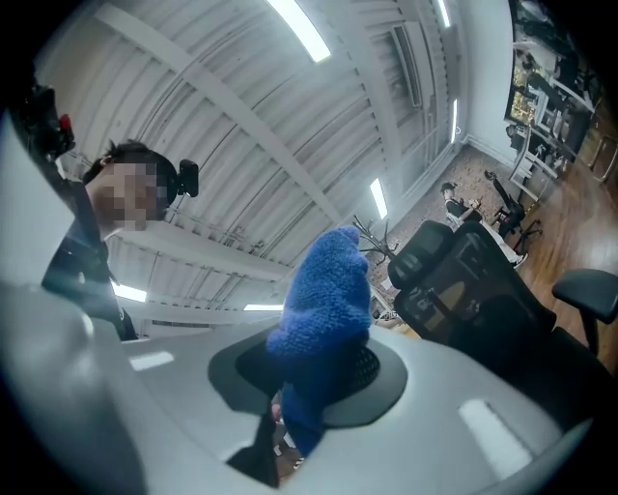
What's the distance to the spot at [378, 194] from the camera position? Maybe 2.05m.
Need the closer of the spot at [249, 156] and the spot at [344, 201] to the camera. The nearer one is the spot at [249, 156].
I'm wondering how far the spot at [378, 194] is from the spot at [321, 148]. Roughly 1.07m in a straight line.
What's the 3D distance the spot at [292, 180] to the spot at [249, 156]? Straight line: 0.64m.
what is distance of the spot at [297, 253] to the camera Roughly 3.02m.
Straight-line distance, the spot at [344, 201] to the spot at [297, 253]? Around 1.39m, point to point.
